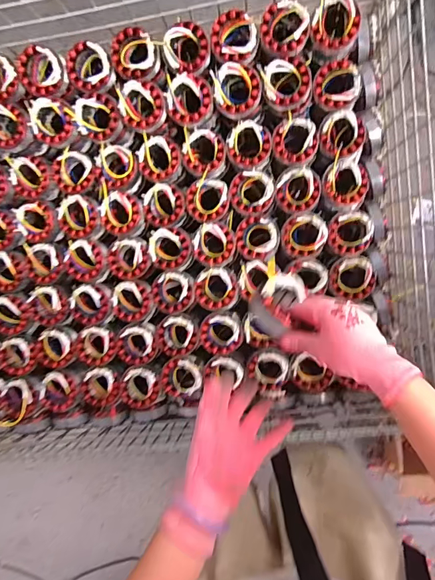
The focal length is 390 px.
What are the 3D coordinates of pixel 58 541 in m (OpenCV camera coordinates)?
(-0.552, 0.872, 1.349)

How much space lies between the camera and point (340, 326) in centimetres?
40.5

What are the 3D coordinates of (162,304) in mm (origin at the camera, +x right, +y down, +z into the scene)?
(-113, 29, 802)

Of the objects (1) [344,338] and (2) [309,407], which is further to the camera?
(2) [309,407]

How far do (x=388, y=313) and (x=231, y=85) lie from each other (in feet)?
1.822

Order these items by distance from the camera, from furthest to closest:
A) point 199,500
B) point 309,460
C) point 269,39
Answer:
point 309,460
point 269,39
point 199,500

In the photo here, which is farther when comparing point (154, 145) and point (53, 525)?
point (53, 525)

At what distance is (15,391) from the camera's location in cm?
84.9

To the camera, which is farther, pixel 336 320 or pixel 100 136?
pixel 100 136

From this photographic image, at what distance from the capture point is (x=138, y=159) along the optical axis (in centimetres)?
77.5

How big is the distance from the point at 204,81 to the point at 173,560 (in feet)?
2.361

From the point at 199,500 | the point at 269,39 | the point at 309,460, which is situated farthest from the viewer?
the point at 309,460

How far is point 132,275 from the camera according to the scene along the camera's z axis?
815mm

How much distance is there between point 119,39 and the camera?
27.66 inches

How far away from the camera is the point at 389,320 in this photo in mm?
817

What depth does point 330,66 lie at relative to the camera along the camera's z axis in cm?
72.2

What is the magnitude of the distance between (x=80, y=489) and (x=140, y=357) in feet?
2.614

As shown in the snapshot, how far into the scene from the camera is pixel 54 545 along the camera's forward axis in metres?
1.351

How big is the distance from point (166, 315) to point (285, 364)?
0.855ft

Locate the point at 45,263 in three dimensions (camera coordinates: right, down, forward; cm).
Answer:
(-37.3, -5.7, 84.5)

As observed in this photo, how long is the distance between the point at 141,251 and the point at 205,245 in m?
0.132

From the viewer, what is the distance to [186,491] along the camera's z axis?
37.5 centimetres

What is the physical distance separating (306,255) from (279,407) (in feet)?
1.079
